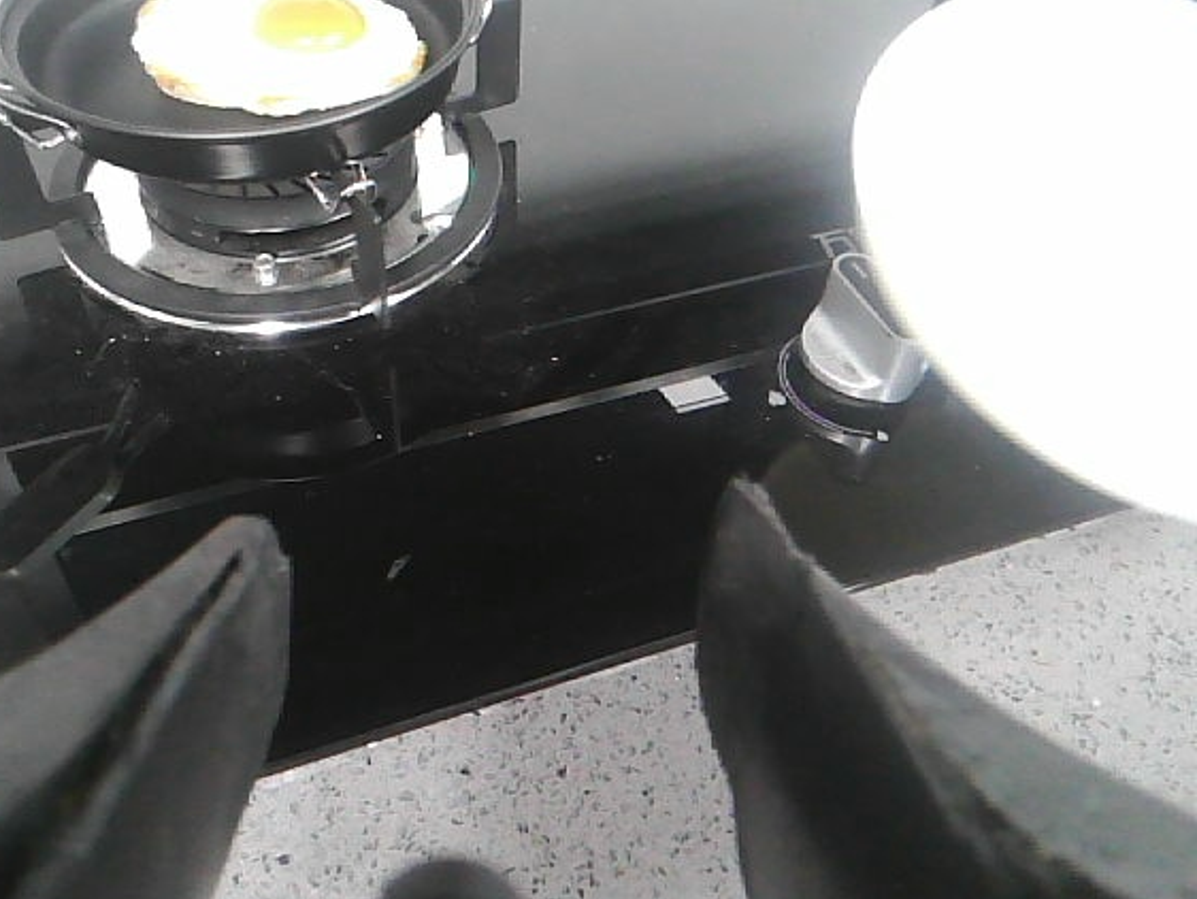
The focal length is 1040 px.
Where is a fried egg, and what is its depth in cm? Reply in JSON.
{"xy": [256, 43], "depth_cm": 37.5}
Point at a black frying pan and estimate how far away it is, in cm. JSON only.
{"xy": [62, 22], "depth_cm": 38.2}
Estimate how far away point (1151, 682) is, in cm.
28.4
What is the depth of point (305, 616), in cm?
29.2
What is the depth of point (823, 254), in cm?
40.6
